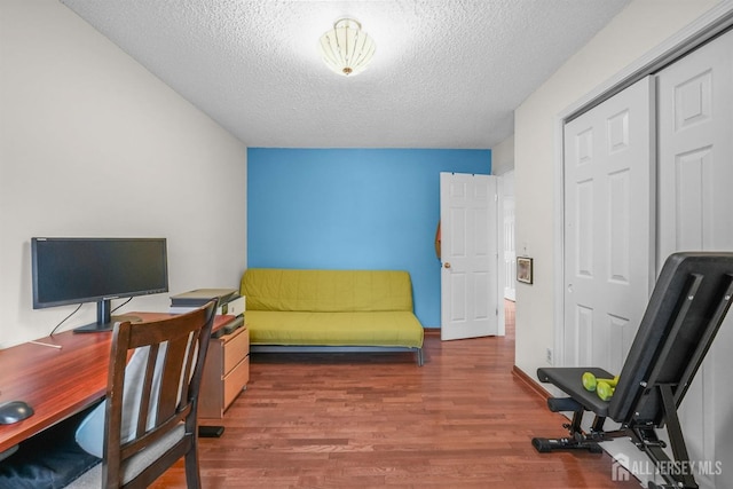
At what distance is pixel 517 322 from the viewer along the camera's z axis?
2.72 meters

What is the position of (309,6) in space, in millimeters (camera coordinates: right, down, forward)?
(-297, -1249, 1572)

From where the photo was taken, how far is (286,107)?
274 centimetres

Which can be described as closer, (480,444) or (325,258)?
(480,444)

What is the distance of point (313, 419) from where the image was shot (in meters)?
2.05

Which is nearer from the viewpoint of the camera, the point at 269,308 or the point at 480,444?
the point at 480,444

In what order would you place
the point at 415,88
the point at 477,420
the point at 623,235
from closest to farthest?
the point at 623,235
the point at 477,420
the point at 415,88

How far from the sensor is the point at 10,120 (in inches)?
54.3

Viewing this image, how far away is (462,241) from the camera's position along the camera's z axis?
371 cm

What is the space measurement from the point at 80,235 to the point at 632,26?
3.20m

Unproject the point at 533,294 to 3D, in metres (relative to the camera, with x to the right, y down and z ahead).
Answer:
(1.36, 0.41, 2.46)

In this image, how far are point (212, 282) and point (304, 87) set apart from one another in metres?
2.06

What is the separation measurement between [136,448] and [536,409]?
93.7 inches

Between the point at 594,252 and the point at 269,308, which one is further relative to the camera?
the point at 269,308

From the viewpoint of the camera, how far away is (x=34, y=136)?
4.83 ft

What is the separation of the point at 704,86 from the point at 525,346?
203cm

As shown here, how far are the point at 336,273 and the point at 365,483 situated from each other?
246cm

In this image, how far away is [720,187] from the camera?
1.23 meters

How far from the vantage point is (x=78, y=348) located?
1.37m

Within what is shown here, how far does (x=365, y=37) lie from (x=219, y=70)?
3.87ft

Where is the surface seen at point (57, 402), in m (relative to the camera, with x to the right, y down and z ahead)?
(-0.94, 0.48, 0.91)

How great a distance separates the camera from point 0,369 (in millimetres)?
1140

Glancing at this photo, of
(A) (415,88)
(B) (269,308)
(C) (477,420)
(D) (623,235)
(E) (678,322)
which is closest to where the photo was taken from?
(E) (678,322)
